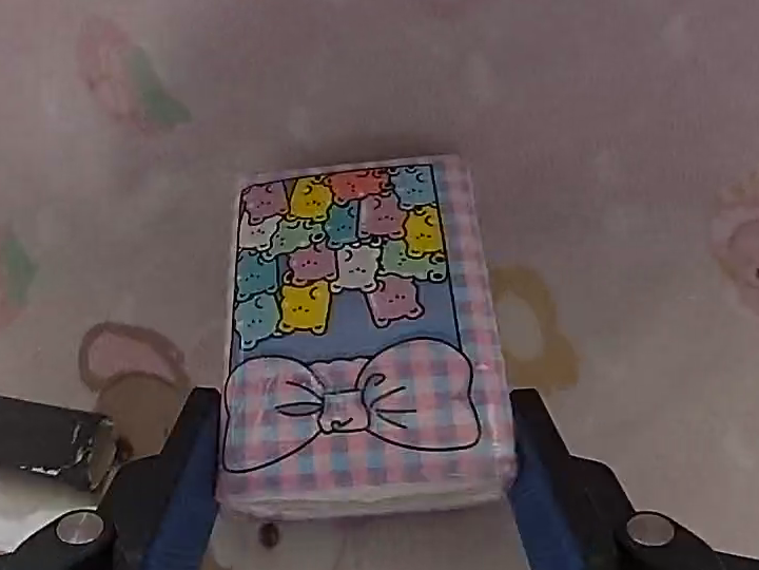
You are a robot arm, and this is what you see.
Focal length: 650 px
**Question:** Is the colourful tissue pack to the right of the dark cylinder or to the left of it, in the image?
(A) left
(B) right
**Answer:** (B)

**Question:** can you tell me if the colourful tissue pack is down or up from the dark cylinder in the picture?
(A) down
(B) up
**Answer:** (B)

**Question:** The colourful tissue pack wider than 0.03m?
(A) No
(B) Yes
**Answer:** (B)

